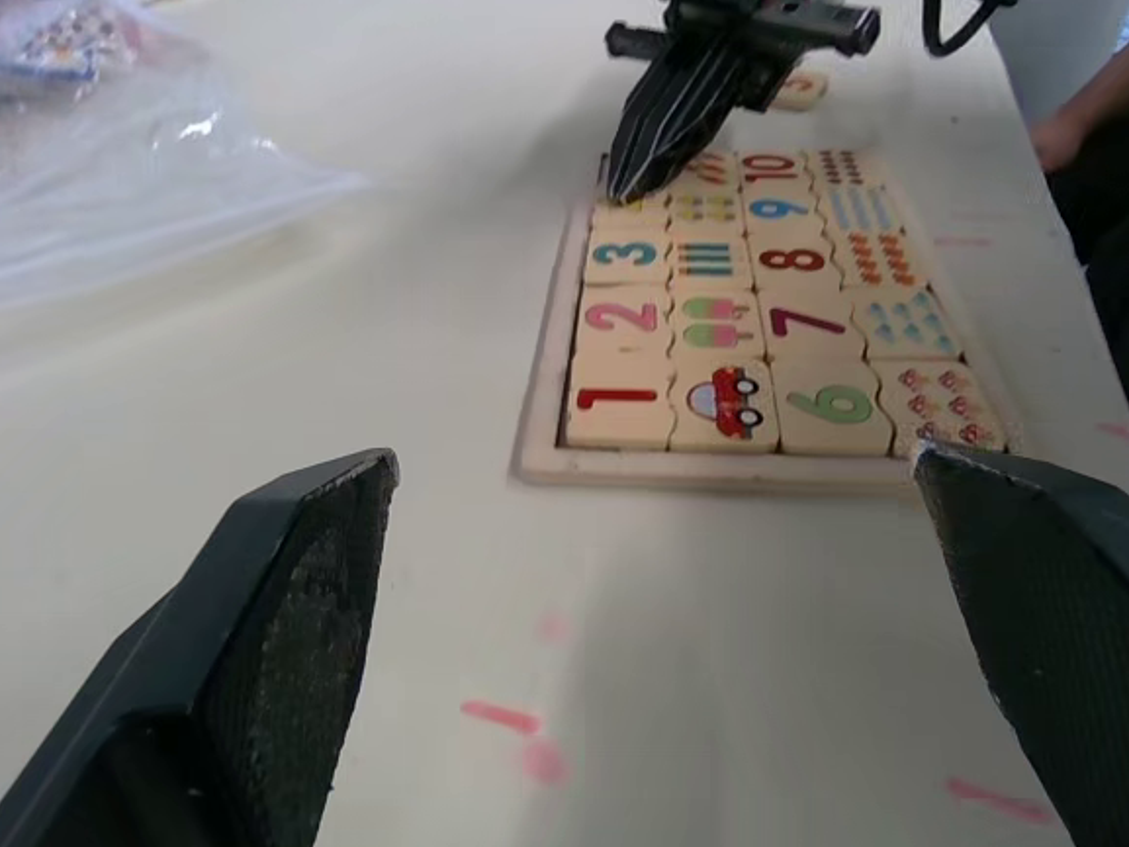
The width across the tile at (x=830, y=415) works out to 0.027 m.
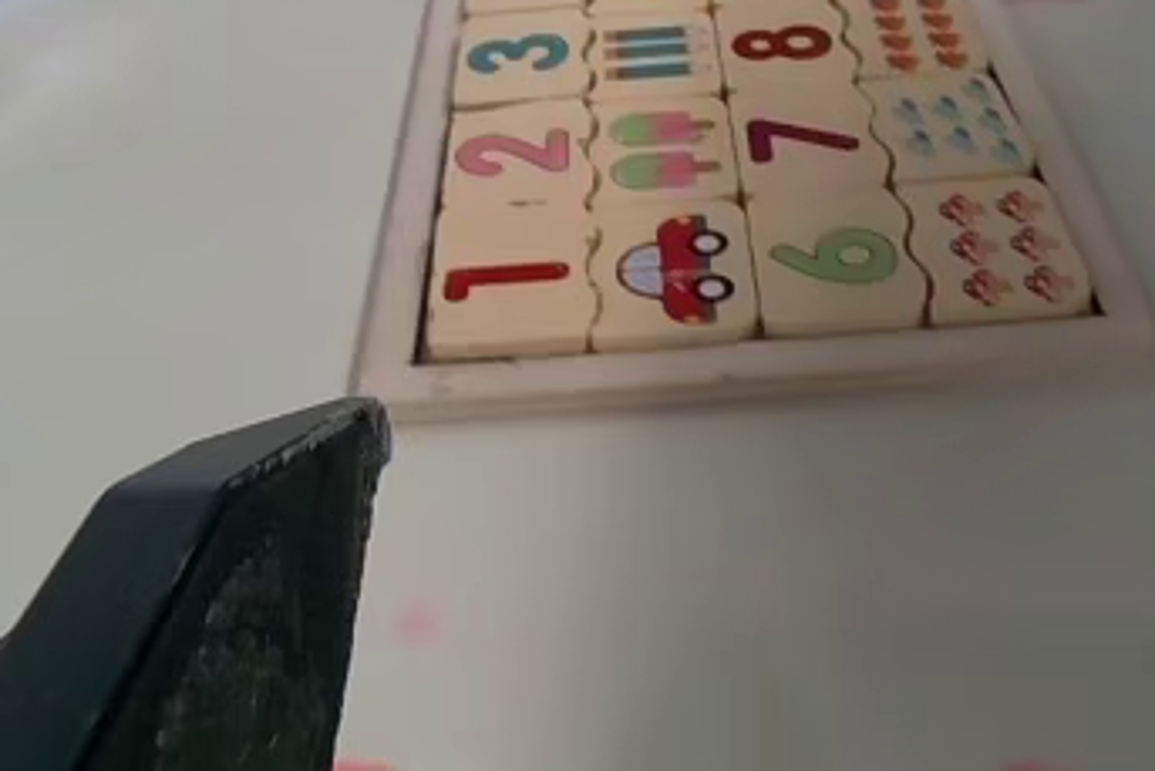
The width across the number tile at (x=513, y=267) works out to 0.028 m.
